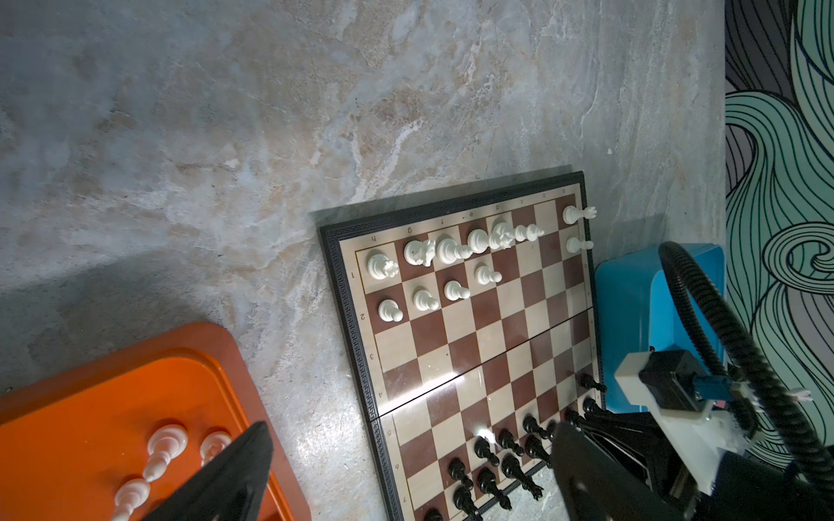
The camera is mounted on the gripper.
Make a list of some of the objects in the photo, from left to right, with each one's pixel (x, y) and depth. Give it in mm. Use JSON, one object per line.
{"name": "white chess piece", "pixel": [134, 492], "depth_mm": 174}
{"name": "white chess piece", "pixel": [169, 442], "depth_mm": 176}
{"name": "white chess piece", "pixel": [379, 266], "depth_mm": 214}
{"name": "white chess piece", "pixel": [388, 310], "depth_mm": 221}
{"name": "white chess piece", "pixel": [416, 252], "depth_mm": 225}
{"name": "white chess piece", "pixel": [422, 299], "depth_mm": 234}
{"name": "chess board", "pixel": [444, 357], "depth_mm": 258}
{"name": "white chess piece", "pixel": [448, 252], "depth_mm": 239}
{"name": "white chess piece", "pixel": [453, 291], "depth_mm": 247}
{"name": "black chess piece", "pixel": [456, 469], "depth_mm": 266}
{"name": "black chess piece", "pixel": [462, 499], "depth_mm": 268}
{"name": "black chess piece", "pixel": [482, 449], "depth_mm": 276}
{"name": "white chess piece", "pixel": [484, 275], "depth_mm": 261}
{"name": "black chess piece", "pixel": [487, 482], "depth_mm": 279}
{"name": "black chess piece", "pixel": [505, 439], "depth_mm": 289}
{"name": "black chess piece", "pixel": [511, 466], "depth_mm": 291}
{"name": "black chess piece", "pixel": [534, 448], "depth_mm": 304}
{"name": "white chess piece", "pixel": [571, 214], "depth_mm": 307}
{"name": "white chess piece", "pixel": [573, 245], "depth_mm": 315}
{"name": "blue plastic bin", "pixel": [637, 312], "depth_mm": 323}

